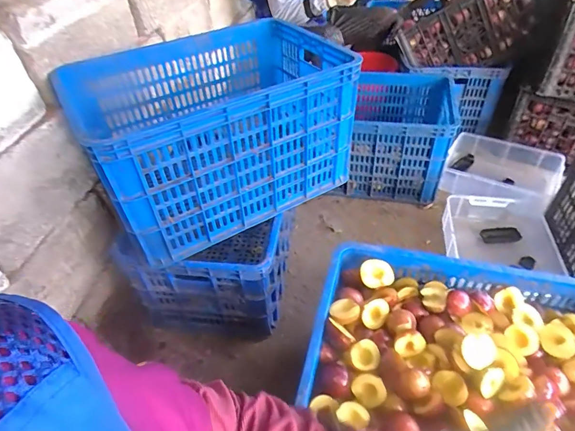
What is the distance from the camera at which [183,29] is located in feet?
3.843

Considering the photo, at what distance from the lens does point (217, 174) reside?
702mm

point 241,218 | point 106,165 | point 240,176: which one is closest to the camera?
point 106,165

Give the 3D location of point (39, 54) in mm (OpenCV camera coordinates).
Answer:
(-447, -289, 672)

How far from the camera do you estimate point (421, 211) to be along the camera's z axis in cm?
135.2

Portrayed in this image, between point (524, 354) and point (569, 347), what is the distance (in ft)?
0.237

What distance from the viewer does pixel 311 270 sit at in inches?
43.07

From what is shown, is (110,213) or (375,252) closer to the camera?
(375,252)

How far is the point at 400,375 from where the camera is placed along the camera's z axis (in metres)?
0.581

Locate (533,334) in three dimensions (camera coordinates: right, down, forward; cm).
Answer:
(41.5, 20.1, 62.3)

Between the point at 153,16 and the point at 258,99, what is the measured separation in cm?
57.7

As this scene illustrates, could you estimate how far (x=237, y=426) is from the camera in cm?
33.3

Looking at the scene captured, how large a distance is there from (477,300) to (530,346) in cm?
10.2

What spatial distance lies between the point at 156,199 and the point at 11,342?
51.5 centimetres

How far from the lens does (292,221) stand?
1.239m

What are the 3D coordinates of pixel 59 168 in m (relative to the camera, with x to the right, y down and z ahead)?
(-0.472, -0.098, 0.772)

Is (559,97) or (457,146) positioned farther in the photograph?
(457,146)

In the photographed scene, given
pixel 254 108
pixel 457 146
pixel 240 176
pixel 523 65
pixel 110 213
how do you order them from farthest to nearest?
pixel 457 146, pixel 523 65, pixel 110 213, pixel 240 176, pixel 254 108

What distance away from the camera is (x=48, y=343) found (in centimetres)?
17.5

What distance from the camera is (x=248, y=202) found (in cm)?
79.8

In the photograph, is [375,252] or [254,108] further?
[375,252]

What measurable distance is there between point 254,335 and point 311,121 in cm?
57.1

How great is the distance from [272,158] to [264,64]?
1.200 feet
